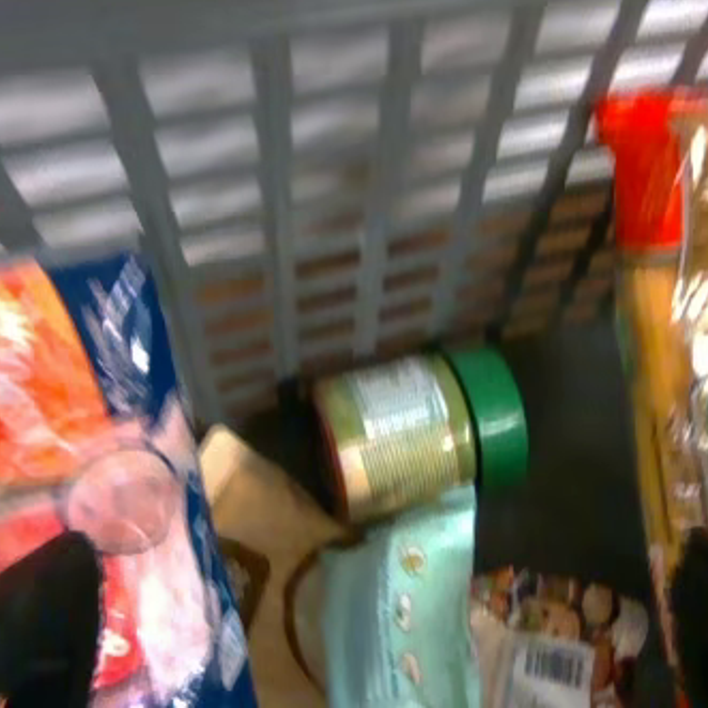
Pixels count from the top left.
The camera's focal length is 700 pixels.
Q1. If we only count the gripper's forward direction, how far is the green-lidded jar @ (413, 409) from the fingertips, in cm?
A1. 17.3cm

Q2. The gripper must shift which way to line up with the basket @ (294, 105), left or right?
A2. left

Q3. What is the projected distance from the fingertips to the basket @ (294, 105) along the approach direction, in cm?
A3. 12.0cm

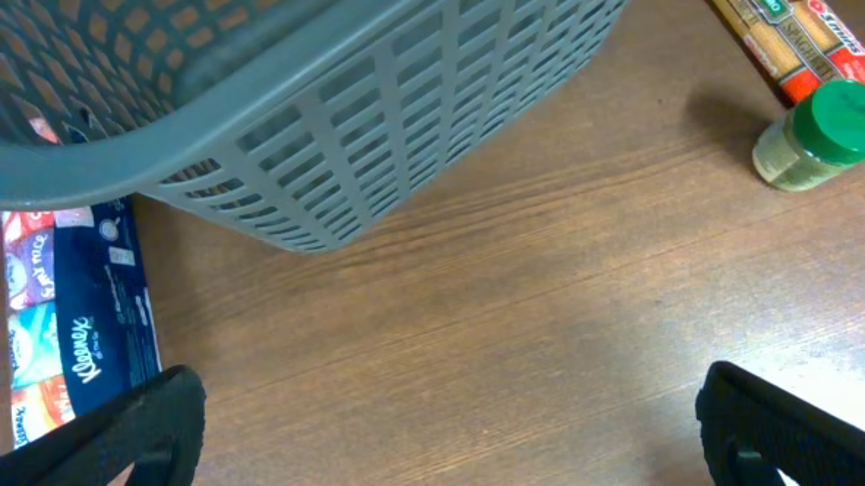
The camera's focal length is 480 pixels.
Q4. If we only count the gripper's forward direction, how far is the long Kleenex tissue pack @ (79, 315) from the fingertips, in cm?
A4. 20.0cm

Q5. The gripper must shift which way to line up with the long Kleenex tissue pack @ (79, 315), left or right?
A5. left

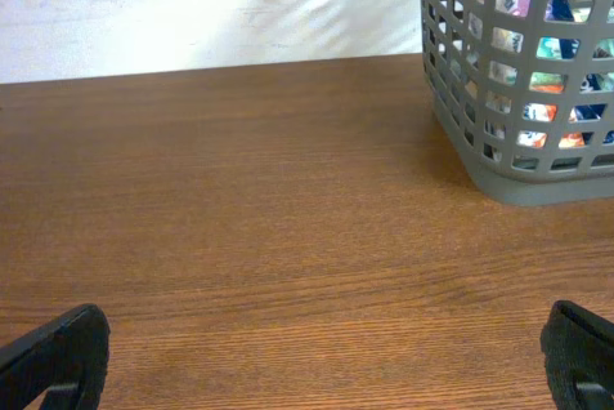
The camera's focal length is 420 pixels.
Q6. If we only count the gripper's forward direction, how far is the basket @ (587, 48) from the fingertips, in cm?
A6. 18.1cm

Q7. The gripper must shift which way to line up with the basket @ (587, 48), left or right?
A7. right

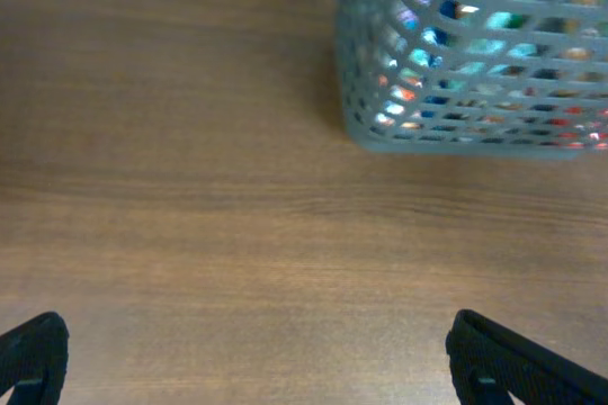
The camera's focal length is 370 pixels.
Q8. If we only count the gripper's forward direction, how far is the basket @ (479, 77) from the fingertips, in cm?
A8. 24.2cm

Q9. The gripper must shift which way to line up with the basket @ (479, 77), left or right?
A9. right

